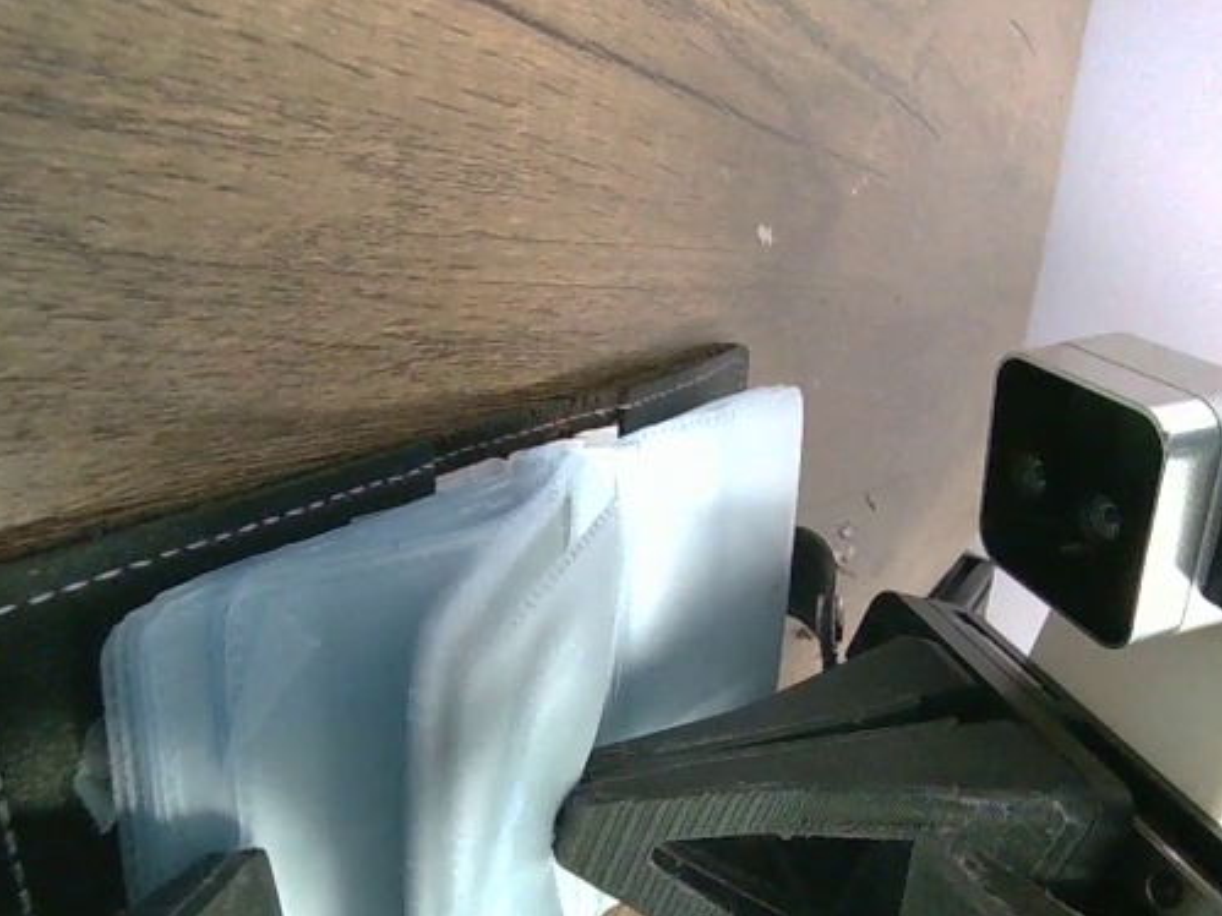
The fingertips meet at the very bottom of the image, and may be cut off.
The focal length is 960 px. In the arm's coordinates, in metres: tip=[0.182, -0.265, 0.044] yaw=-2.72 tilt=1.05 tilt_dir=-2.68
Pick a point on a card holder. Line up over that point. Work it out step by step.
Card holder: pixel (13, 633)
Going straight down, the gripper lands at: (432, 839)
Error right in the image: about -0.030 m
Error up in the image: about 0.034 m
Image right, in the arm's axes = (cos(yaw), sin(yaw)) = (cos(-2.72), sin(-2.72)) = (-0.912, -0.409)
Image up, in the arm's axes = (-sin(yaw), cos(yaw)) = (0.409, -0.912)
Move = error right * image right + error up * image up = -0.030 * (-0.912, -0.409) + 0.034 * (0.409, -0.912) = (0.041, -0.019) m
Target = tip + move = (0.182, -0.265) + (0.041, -0.019) = (0.223, -0.284) m
Distance to move = sqrt(0.041^2 + (-0.019)^2) = 0.045 m
Lined up to begin with (within 0.02 m)? 0.045 >= 0.02, so no
